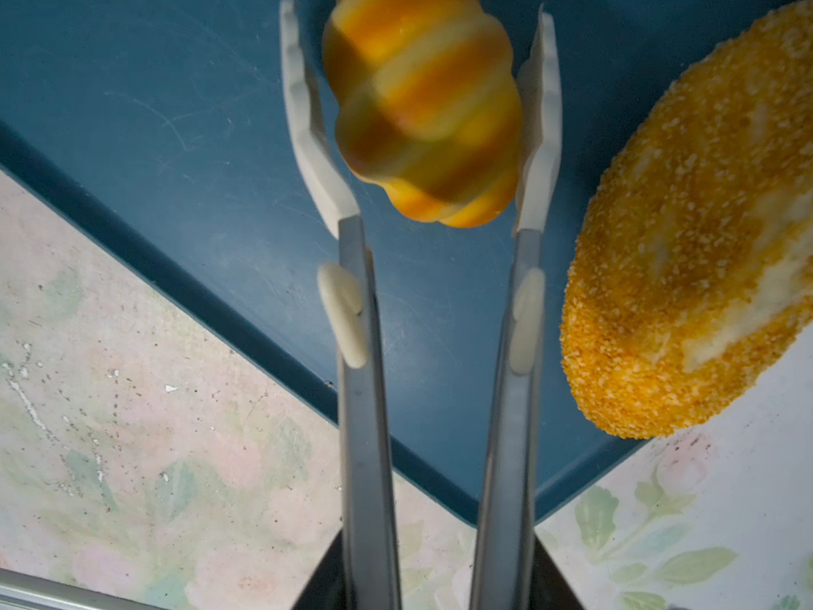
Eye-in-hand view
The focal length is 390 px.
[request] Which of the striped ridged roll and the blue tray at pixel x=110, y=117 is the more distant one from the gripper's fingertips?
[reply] The blue tray.
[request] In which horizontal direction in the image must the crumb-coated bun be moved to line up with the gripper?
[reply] Left.
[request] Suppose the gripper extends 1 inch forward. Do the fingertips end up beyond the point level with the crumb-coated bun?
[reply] No.
